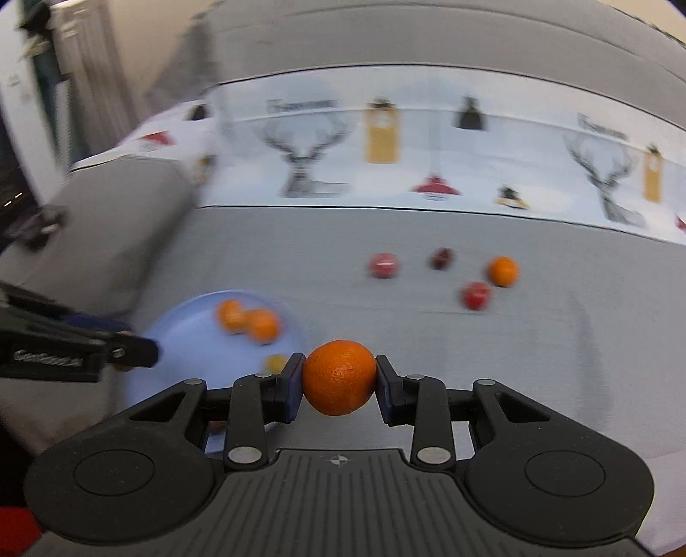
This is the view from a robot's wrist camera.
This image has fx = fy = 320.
### Please determine whether the point at (95, 262) is closer to the camera than the point at (379, 525).
(1) Yes
(2) No
2

### Need depth of the point at (362, 390) from the camera.
(1) 8 inches
(2) 5 inches
(3) 3 inches
2

### Can you see whether the point at (331, 227) or the point at (281, 389) is farther from the camera?
(1) the point at (281, 389)
(2) the point at (331, 227)
2

